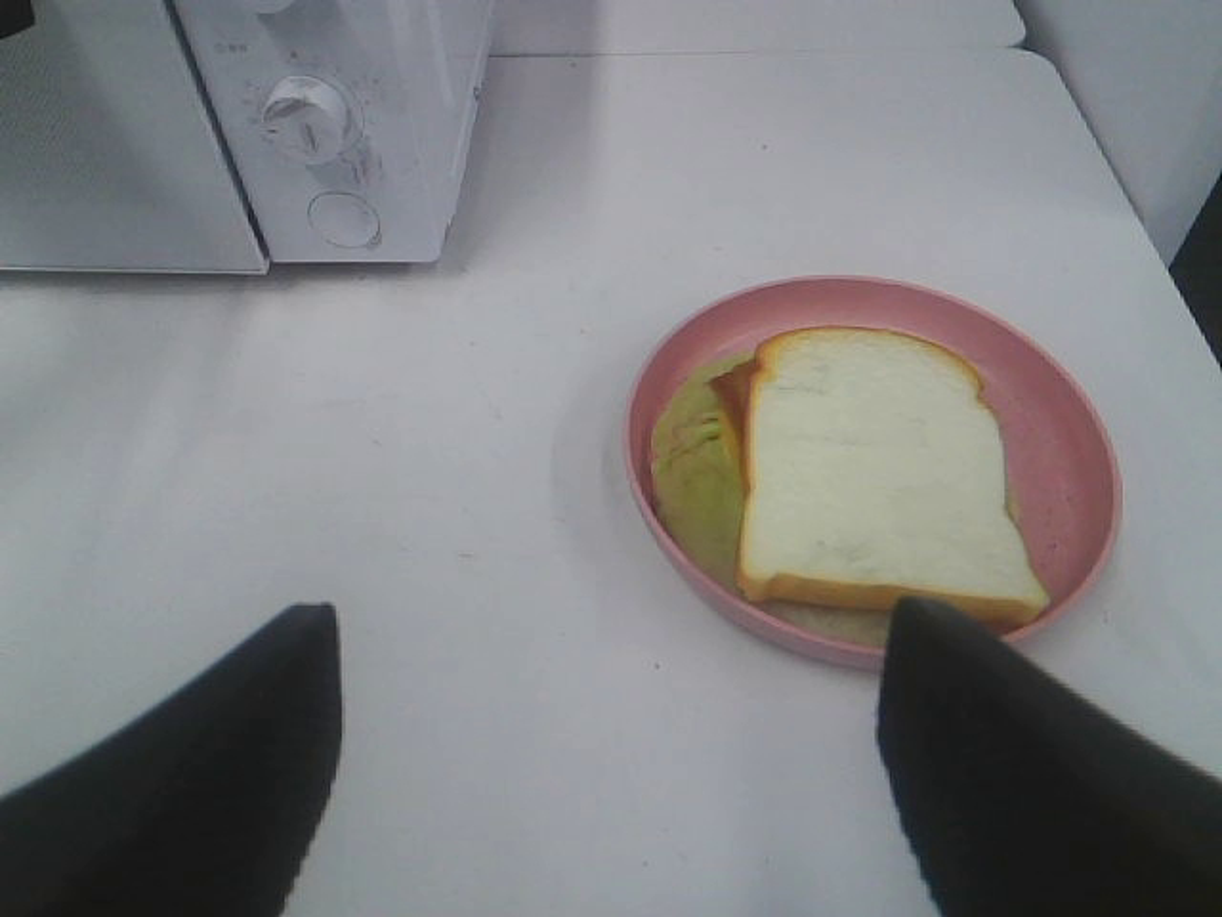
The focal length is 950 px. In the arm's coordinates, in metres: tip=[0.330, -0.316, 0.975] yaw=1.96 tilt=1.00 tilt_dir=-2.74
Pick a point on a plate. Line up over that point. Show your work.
Plate: at (1072, 409)
Where the gripper would land: below the image
Gap right in the image ≈ 0.212 m
Gap up in the image ≈ 0.212 m
Image right, in the arm's axes = (cos(yaw), sin(yaw)) = (cos(1.96), sin(1.96)) = (-0.379, 0.925)
Image up, in the arm's axes = (-sin(yaw), cos(yaw)) = (-0.925, -0.379)
Move = gap right · image right + gap up · image up = 0.212 · (-0.379, 0.925) + 0.212 · (-0.925, -0.379) = (-0.276, 0.116) m
Target = tip + move = (0.330, -0.316) + (-0.276, 0.116) = (0.054, -0.200) m
Length of the move = √((-0.276)² + 0.116²) = 0.299 m
Already lined up (within 0.02 m)? 0.299 ≥ 0.02, so no
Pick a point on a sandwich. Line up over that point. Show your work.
Sandwich: at (871, 470)
Where the gripper would land: below the image
Gap right in the image ≈ 0.107 m
Gap up in the image ≈ 0.161 m
Image right, in the arm's axes = (cos(yaw), sin(yaw)) = (cos(1.96), sin(1.96)) = (-0.379, 0.925)
Image up, in the arm's axes = (-sin(yaw), cos(yaw)) = (-0.925, -0.379)
Move = gap right · image right + gap up · image up = 0.107 · (-0.379, 0.925) + 0.161 · (-0.925, -0.379) = (-0.189, 0.038) m
Target = tip + move = (0.330, -0.316) + (-0.189, 0.038) = (0.141, -0.278) m
Length of the move = √((-0.189)² + 0.038²) = 0.193 m
Already lined up (within 0.02 m)? 0.193 ≥ 0.02, so no
